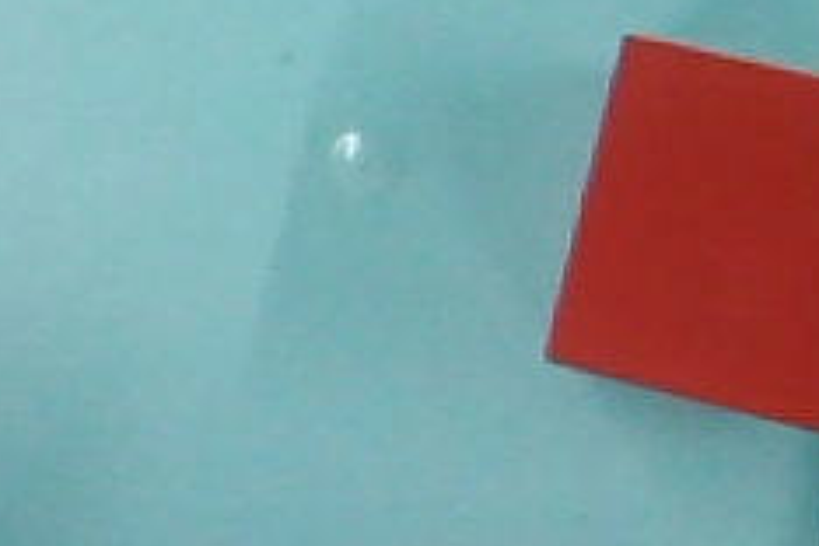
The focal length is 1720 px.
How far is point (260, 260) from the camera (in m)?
0.229
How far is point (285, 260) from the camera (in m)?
0.229
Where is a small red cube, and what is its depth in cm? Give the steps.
Pixel: (764, 201)
Endpoints: (717, 400), (799, 71)
Apparent span = sqrt((799 - 717)^2 + (400 - 71)^2) = 339 px
Real span: about 3.7 cm
Distance = focal length * real span / apparent span = 1720 * 3.7 / 339 = 18.8 cm
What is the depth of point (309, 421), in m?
0.227
